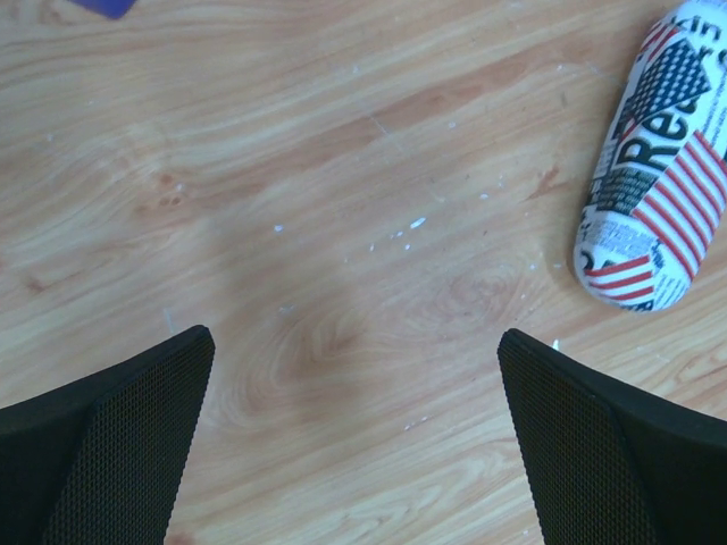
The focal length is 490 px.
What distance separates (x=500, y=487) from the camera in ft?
0.840

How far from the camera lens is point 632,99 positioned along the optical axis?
0.243m

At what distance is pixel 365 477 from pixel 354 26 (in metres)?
0.229

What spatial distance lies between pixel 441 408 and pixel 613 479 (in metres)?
0.172

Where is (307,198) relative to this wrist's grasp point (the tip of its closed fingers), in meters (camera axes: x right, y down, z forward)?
(-0.025, -0.057, 0.095)

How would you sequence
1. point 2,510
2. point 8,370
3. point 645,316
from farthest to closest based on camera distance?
1. point 645,316
2. point 8,370
3. point 2,510

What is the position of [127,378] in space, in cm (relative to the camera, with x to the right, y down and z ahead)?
(-4.8, 2.2, 9.9)

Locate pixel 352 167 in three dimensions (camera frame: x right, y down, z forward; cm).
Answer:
(-0.6, -5.3, 24.8)

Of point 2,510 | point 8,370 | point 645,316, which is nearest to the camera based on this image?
point 2,510

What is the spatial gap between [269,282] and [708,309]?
242mm

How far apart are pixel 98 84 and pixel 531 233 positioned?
0.228m

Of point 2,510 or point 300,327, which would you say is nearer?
point 2,510

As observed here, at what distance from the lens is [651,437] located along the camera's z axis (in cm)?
7.3

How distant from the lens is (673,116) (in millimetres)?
230

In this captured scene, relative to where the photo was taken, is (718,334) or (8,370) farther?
(718,334)

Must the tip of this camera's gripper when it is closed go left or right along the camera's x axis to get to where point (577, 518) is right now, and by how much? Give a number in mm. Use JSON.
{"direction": "right", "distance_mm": 46}

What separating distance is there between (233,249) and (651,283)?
0.201 m

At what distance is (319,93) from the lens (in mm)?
246

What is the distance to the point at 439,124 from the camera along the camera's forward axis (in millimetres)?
255

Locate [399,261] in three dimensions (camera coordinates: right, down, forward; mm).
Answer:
(18, -5, 250)

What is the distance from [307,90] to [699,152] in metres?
0.190

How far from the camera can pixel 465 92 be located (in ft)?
0.844

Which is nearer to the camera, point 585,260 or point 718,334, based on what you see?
point 585,260

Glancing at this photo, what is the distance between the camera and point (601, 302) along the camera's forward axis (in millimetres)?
266

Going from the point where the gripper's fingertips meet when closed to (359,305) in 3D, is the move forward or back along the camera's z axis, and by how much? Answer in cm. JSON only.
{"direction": "forward", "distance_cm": 9.8}

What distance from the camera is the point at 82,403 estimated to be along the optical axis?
8.6cm

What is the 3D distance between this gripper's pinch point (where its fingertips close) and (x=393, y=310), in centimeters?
10.2
